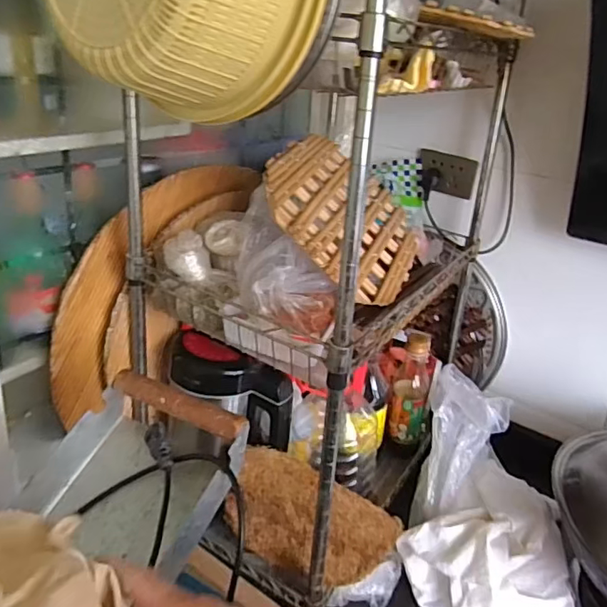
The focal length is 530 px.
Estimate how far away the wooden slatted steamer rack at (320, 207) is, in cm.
77.3
